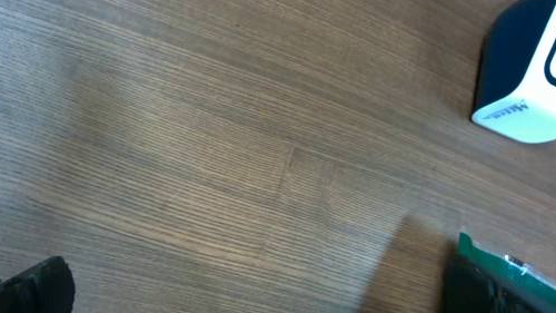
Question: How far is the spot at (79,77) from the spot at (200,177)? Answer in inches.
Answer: approx. 4.2 in

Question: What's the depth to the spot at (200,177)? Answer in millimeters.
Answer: approx. 256 mm

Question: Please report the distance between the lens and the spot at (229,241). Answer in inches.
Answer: approx. 10.1 in

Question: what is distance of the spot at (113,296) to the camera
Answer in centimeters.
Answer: approx. 22.8 cm

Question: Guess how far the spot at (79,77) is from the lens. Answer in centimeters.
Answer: approx. 23.6 cm

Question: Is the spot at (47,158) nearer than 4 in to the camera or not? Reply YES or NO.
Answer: NO

